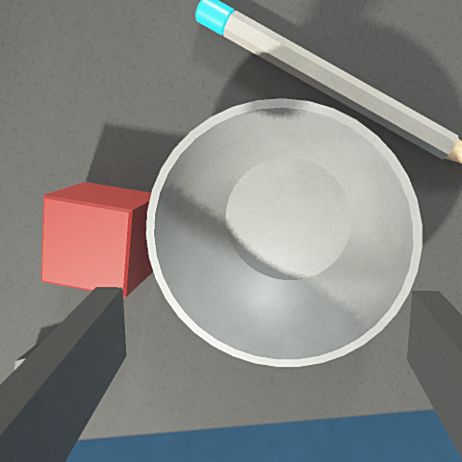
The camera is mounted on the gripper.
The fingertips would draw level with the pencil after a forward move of 8.2 centimetres.
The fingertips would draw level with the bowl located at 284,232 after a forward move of 9.2 centimetres.
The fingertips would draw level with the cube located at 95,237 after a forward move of 6.8 centimetres.
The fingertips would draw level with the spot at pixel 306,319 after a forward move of 7.8 centimetres.
